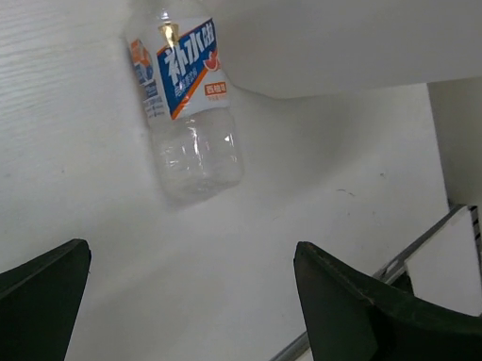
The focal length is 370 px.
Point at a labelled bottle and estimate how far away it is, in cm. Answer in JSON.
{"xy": [171, 34], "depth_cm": 27.6}
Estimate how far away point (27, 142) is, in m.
0.288
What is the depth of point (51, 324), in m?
0.115
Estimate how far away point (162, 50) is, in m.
0.278
